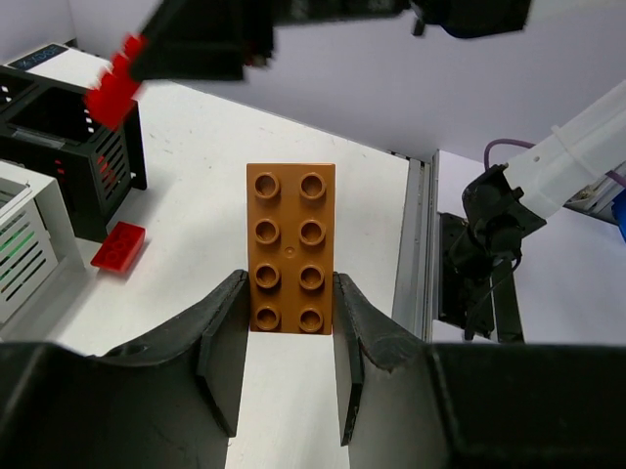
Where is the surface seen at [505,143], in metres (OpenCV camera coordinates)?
(0.334, -0.159, 0.639)

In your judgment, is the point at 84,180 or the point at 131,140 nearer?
the point at 84,180

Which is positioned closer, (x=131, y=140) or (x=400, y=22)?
(x=131, y=140)

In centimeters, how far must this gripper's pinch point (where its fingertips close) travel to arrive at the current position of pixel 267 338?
28.1

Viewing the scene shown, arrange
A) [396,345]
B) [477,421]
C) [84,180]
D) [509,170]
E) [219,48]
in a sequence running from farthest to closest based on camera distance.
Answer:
[509,170]
[84,180]
[219,48]
[396,345]
[477,421]

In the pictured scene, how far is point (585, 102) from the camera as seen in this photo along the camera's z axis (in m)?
0.623

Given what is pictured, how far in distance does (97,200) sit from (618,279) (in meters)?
0.755

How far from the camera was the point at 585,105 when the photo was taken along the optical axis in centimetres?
62.7

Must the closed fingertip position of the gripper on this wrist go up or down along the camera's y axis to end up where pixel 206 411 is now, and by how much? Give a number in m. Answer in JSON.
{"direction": "down", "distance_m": 0.021}

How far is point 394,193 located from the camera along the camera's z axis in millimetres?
629

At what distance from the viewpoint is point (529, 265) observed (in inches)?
22.97

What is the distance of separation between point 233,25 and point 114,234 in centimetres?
28.1

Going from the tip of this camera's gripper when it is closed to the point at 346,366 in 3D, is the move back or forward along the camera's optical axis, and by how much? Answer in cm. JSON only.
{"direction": "back", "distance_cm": 5.2}

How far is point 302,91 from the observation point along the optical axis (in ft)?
2.352

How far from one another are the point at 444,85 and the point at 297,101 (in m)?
0.265

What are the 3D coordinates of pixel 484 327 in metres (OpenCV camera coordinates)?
(0.225, 0.113, 0.481)

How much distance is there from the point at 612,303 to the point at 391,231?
349 millimetres

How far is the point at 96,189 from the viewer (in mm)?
386

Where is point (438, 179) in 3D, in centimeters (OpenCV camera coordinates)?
(23.4, -10.4, 67.4)

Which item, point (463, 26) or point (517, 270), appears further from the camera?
point (517, 270)

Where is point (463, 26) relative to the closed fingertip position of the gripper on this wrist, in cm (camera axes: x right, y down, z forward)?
(11.5, -16.4, 11.6)

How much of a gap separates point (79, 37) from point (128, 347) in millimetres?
897

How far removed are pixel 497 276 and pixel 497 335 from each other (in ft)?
0.275

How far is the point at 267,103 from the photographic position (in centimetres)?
74.9

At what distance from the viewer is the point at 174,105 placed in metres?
0.655

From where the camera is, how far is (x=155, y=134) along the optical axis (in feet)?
1.949

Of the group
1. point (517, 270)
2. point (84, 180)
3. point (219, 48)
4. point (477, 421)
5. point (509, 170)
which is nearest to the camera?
point (477, 421)
